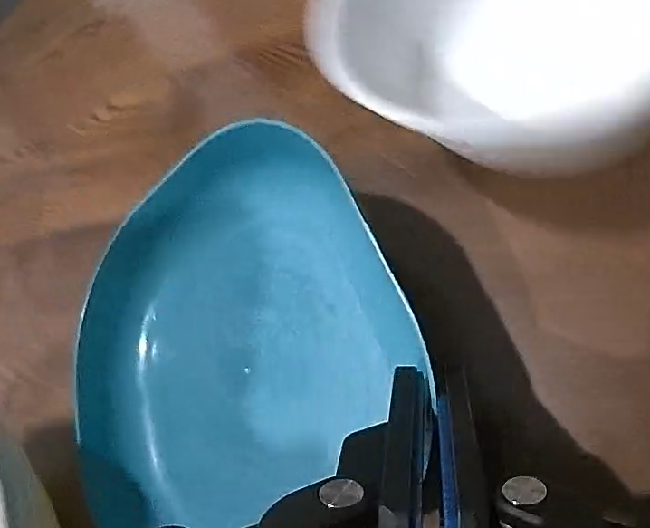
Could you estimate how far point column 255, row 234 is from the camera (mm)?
About 164 mm
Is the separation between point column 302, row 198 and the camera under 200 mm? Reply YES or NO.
YES
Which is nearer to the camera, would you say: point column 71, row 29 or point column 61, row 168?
Point column 61, row 168
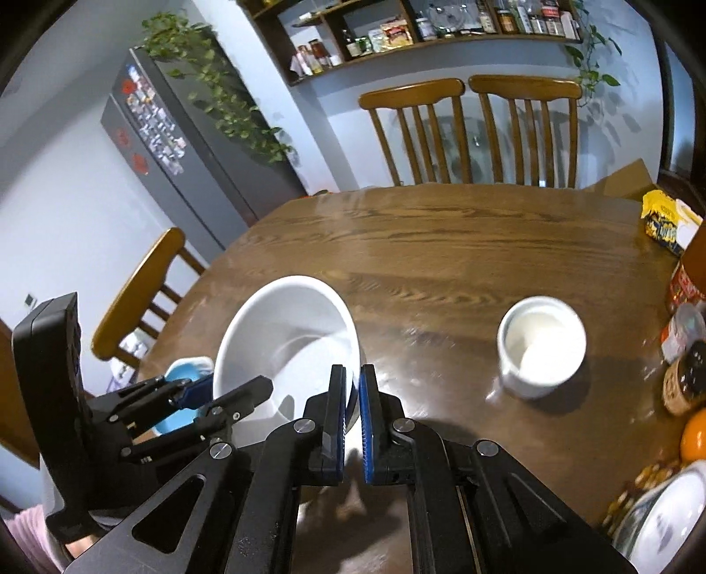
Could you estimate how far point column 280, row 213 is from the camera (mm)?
About 668 mm
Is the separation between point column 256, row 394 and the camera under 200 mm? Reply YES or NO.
YES
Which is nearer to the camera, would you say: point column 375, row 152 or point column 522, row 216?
Point column 522, row 216
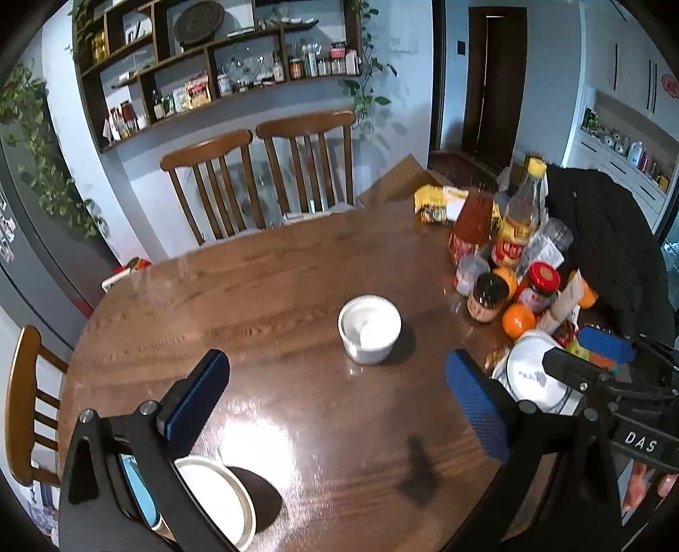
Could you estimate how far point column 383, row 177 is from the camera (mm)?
About 1418 mm
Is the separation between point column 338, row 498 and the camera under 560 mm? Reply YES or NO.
YES
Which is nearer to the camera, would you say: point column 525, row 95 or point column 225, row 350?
Point column 225, row 350
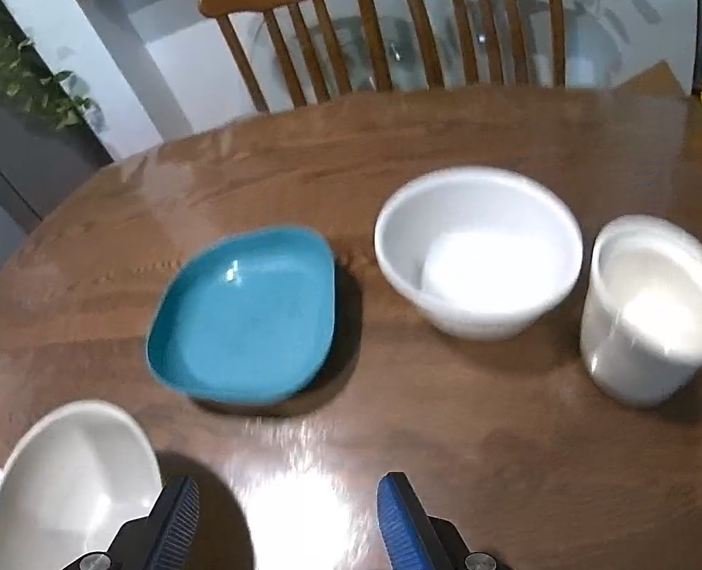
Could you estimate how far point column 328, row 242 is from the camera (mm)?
About 319 mm
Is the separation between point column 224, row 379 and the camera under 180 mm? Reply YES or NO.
NO
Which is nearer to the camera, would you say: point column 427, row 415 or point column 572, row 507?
Point column 572, row 507
